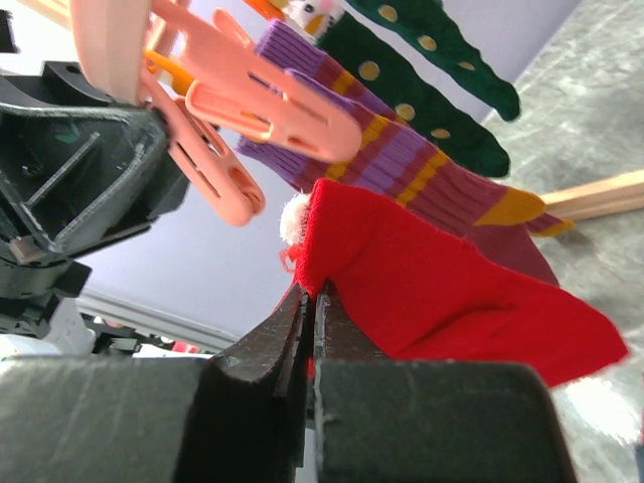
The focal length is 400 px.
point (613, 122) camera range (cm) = 40.3
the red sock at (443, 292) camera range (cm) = 15.2
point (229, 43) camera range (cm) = 10.1
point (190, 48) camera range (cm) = 9.8
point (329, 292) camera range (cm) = 12.7
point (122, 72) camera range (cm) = 11.5
